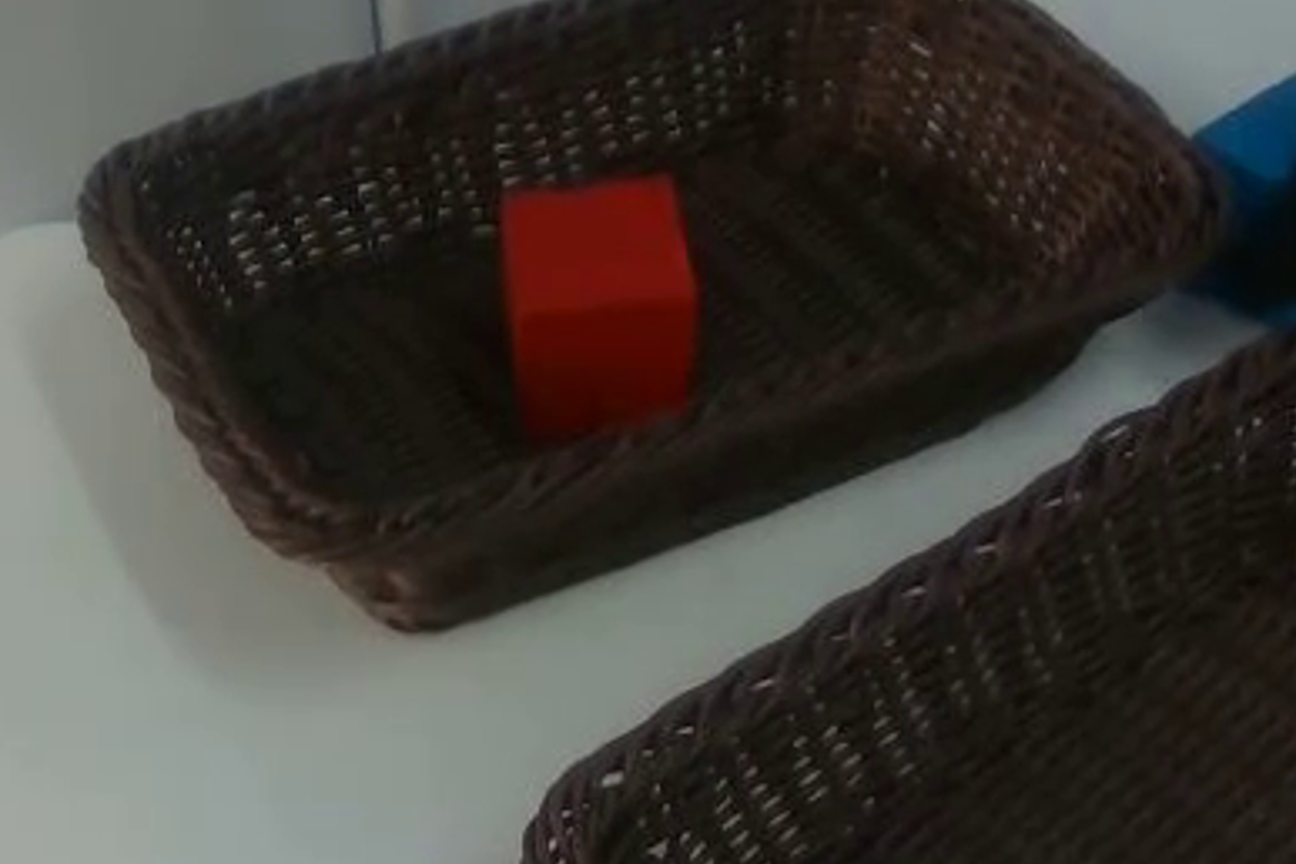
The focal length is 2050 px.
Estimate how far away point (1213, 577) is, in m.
0.546
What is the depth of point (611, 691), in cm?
55.9
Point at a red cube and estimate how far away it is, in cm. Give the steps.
Position in the image: (601, 272)
Edges: (511, 319), (694, 298)
Size in the image = sqrt((694 - 511)^2 + (319 - 298)^2) = 184 px
Actual size ≈ 5.0 cm
Distance from the camera = focal length * actual size / size in the image = 2050 * 5.0 / 184 = 55.7 cm
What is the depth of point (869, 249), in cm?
64.2
